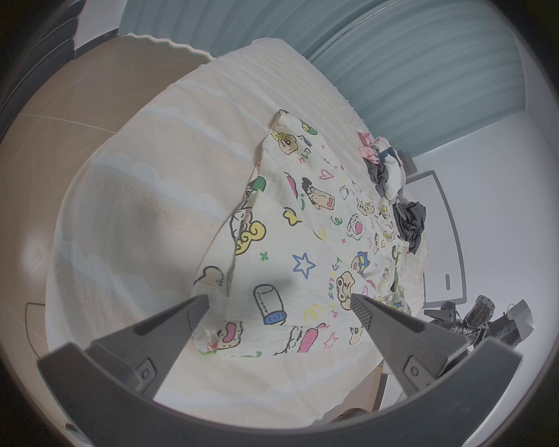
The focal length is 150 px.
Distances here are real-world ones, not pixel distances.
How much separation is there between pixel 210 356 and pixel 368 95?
1.734 meters

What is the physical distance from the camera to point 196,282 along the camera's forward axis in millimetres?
96

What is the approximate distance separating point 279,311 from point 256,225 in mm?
78

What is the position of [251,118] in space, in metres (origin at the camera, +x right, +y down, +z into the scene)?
(-0.040, -0.146, 0.184)

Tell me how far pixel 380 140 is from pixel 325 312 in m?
0.768

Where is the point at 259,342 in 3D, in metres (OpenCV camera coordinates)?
(-0.016, 0.099, 0.104)

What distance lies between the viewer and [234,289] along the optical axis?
0.359ft

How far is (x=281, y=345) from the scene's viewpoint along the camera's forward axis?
11.4 centimetres

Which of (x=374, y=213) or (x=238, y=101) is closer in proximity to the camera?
(x=238, y=101)

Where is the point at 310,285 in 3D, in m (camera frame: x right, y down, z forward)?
(0.033, 0.068, 0.154)

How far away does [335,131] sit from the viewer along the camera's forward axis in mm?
387

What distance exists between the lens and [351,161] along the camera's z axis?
1.272 ft

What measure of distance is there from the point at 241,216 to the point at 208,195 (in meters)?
0.034

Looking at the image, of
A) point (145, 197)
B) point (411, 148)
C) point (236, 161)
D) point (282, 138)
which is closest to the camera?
point (145, 197)

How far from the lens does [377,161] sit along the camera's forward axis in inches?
19.95

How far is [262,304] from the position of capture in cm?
11.3

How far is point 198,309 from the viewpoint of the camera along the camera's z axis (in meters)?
0.075

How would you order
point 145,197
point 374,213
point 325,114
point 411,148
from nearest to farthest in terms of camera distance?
point 145,197 → point 374,213 → point 325,114 → point 411,148

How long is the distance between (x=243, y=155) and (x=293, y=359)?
0.220 meters

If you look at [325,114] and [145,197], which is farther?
[325,114]

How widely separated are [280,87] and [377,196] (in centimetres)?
45.8

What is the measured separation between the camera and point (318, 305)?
0.153m

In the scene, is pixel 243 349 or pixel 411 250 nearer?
pixel 243 349
